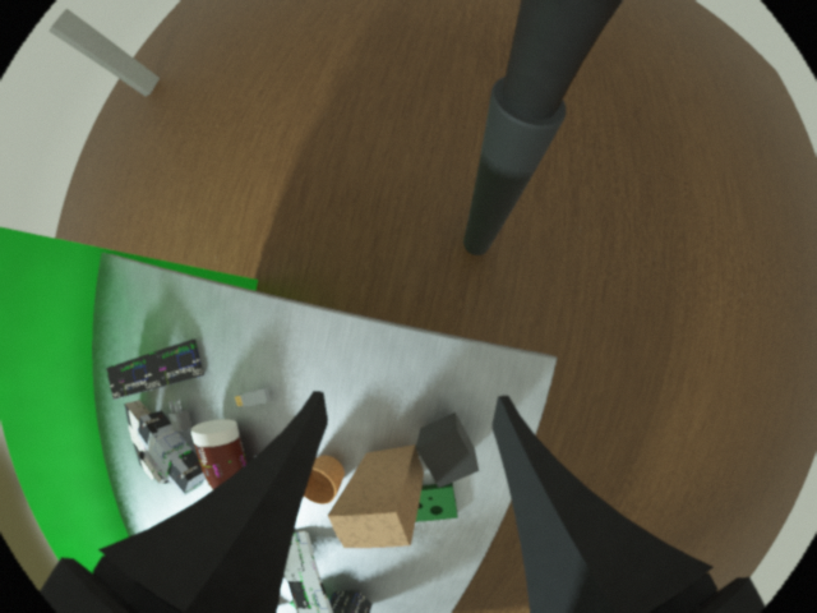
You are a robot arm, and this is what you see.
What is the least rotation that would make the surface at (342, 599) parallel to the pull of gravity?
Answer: 0 degrees
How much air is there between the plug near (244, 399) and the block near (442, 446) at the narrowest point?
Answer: 17.0 centimeters
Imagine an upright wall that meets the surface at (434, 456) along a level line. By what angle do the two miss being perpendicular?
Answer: 0 degrees
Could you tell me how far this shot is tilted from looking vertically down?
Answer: 8 degrees
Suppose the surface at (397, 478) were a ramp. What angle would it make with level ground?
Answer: 90 degrees
